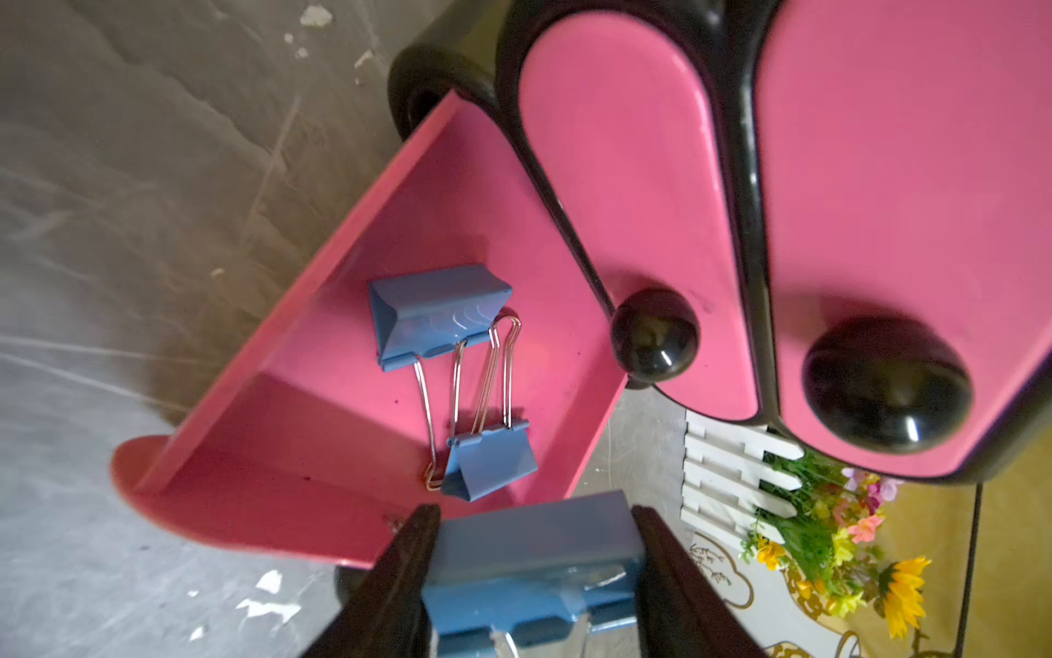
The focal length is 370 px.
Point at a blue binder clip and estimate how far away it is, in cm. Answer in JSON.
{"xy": [436, 309], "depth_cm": 13.3}
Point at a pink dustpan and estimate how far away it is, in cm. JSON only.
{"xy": [290, 467], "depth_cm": 12.9}
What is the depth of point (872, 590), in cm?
35.4
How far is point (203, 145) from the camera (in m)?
0.107
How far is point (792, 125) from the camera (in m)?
0.067
